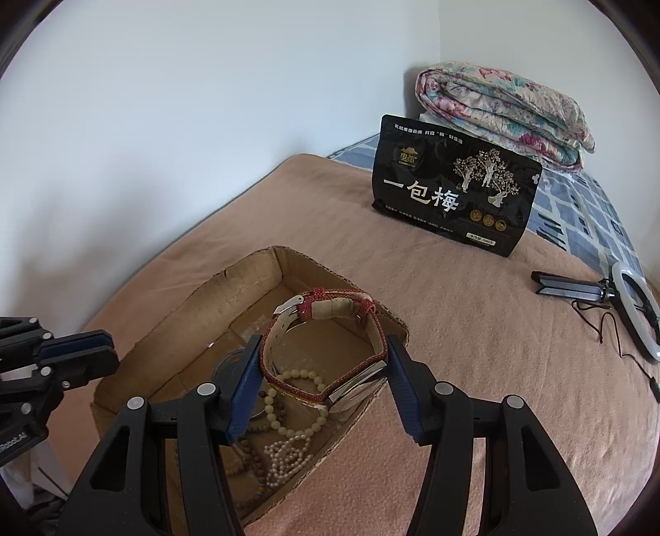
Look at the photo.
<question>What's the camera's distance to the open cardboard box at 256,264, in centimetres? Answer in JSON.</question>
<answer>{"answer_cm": 25.4}</answer>
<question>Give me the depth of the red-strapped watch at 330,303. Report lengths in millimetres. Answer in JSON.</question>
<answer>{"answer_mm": 124}</answer>
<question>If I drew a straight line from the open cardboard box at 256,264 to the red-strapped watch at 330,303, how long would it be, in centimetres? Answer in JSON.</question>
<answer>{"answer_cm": 15.1}</answer>
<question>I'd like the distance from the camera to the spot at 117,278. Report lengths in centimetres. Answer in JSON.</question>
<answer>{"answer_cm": 31.6}</answer>
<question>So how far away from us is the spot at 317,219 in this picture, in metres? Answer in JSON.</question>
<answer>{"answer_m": 0.381}</answer>
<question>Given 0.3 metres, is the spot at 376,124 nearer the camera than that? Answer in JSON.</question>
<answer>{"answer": false}</answer>
